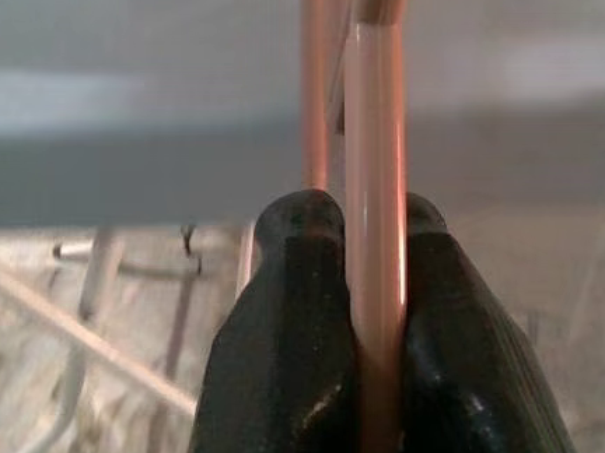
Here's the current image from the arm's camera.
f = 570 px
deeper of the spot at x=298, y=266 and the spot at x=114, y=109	spot at x=114, y=109
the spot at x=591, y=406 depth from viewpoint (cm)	84.1
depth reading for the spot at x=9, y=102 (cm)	17.2
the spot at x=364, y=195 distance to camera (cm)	6.6
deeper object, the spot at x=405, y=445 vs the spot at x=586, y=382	spot at x=586, y=382
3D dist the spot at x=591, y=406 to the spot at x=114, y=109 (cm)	88.5
